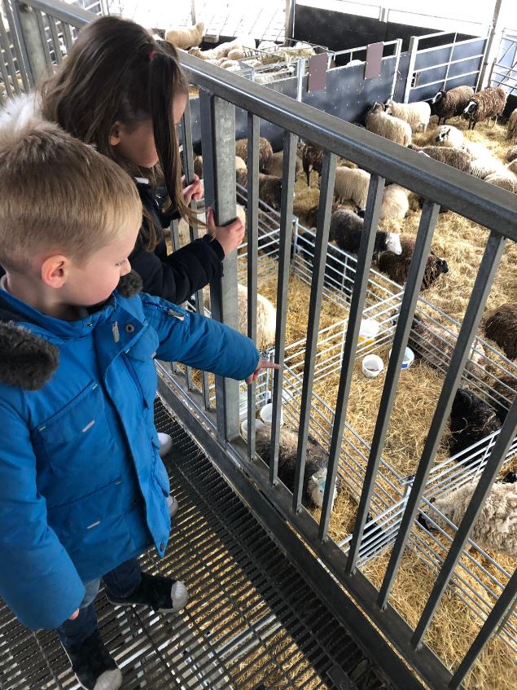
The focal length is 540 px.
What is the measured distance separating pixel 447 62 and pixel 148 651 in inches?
336

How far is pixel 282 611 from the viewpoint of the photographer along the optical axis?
5.16 ft

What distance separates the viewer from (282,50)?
27.5 ft

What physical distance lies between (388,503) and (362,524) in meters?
1.35

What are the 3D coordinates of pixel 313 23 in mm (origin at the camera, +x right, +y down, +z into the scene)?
(972, -5649, 9492)

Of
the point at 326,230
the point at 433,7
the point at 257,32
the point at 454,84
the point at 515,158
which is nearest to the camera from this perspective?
the point at 326,230

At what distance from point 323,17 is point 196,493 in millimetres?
9734

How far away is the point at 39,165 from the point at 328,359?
93.9 inches

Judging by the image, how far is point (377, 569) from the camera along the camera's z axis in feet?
7.91

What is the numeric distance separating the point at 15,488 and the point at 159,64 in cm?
88

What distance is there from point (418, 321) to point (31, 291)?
287cm

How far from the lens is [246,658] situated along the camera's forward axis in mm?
1619

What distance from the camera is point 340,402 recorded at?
117 centimetres

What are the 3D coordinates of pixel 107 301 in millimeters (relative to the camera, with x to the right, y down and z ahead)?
(-296, -85, 1062)

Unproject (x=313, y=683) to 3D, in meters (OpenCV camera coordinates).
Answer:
(0.17, 1.08, 1.73)

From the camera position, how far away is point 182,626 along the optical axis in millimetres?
1540

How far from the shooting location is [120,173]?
3.10ft

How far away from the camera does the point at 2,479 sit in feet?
3.03

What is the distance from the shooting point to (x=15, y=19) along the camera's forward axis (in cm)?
201

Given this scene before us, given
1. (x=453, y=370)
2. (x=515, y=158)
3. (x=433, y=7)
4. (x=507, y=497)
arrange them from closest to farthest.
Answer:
(x=453, y=370) < (x=507, y=497) < (x=515, y=158) < (x=433, y=7)

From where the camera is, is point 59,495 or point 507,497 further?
point 507,497

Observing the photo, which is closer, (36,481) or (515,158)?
(36,481)

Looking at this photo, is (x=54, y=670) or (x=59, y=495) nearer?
(x=59, y=495)
